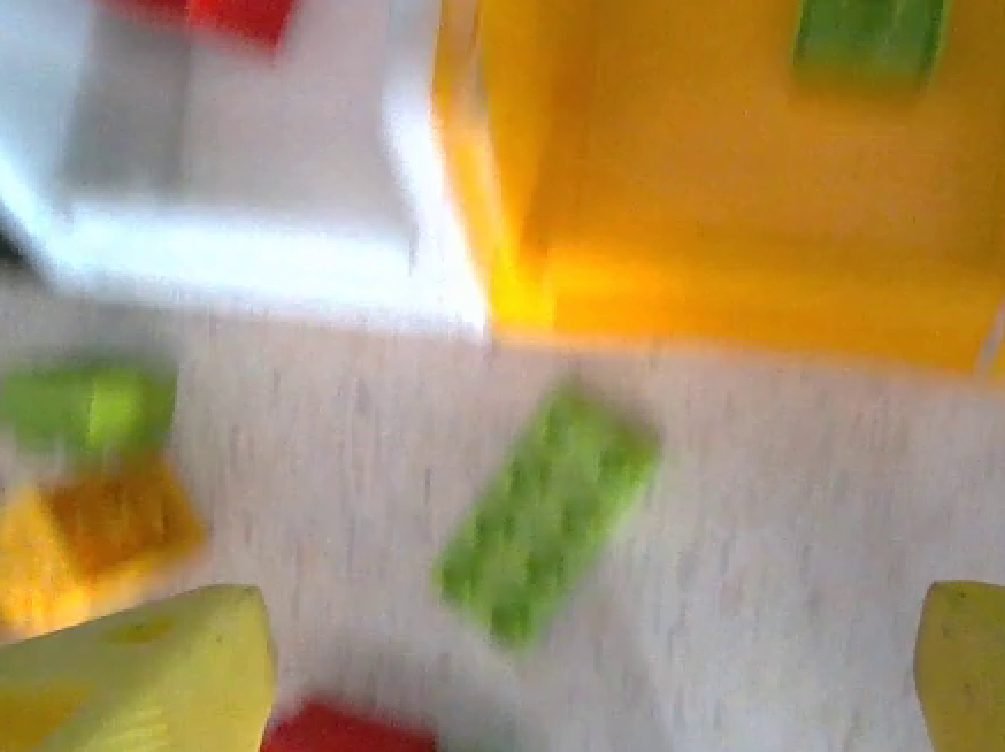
I need the width of the lime green brick at x=541, y=525. (Unit: millimetres)
Answer:
Probably around 32 mm.
For this image, determine the depth of the lime green brick at x=541, y=525. (Unit: millimetres)
Answer:
About 223 mm.
How far off is the lime green brick at x=541, y=525 from the yellow bin at x=658, y=187 in millimetres?
Answer:
It's about 89 mm.
The lime green brick at x=541, y=525 — real length in millimetres?
Answer:
It measures roughly 63 mm.
